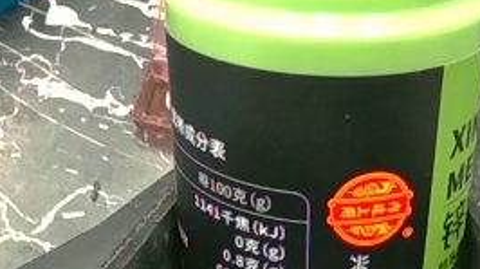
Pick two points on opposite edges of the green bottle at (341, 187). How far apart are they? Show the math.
True span ≈ 4.3 cm
Edge pixels: (179, 187), (468, 187)
Span in pixels = 468 - 179 = 289 px
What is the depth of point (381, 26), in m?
0.09
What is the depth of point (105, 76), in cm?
40.9
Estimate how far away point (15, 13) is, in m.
0.42
